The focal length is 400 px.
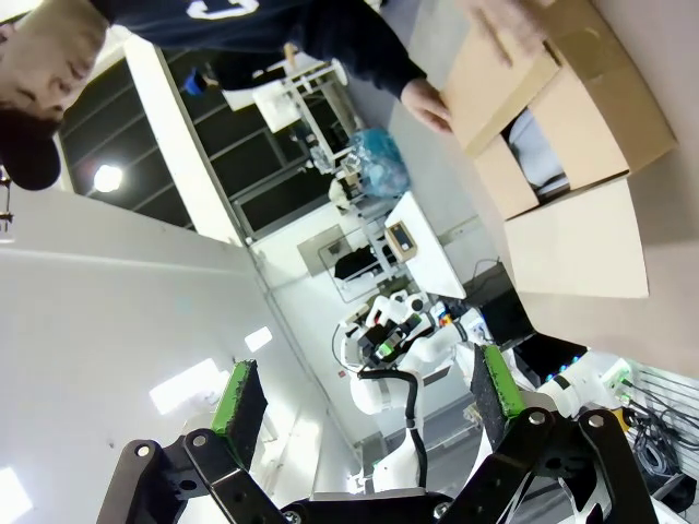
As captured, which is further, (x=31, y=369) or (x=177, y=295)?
(x=177, y=295)

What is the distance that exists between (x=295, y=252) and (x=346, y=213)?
0.93 m

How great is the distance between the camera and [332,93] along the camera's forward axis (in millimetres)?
4983

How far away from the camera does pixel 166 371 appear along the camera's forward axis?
7.660 feet

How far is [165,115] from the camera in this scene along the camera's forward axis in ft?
17.52

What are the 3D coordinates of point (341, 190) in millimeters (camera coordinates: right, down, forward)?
(-116, -1056, 5213)

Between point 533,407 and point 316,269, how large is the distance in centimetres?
562.1

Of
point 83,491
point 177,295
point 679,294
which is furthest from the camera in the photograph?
point 177,295

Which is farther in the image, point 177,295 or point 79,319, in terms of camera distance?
point 177,295

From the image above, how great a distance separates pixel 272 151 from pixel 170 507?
5.94 metres

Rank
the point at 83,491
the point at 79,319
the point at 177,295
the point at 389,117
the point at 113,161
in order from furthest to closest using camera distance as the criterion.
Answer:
the point at 113,161 → the point at 389,117 → the point at 177,295 → the point at 79,319 → the point at 83,491

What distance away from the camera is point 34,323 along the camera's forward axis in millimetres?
1433

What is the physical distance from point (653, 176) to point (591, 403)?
682mm

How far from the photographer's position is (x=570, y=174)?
38.5 cm

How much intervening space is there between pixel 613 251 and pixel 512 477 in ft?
1.25

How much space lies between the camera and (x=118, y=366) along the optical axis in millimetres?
1906

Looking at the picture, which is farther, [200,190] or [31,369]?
[200,190]

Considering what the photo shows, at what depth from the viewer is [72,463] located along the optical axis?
48.72 inches

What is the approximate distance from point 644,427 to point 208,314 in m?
3.37

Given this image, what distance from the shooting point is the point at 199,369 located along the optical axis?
2757mm

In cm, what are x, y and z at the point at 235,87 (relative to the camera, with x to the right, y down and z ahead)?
(-100.6, -160.0, 315.6)

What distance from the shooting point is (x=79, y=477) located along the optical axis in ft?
4.01

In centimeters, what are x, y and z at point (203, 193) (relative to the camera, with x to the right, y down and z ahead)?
(-207.9, -108.7, 535.1)
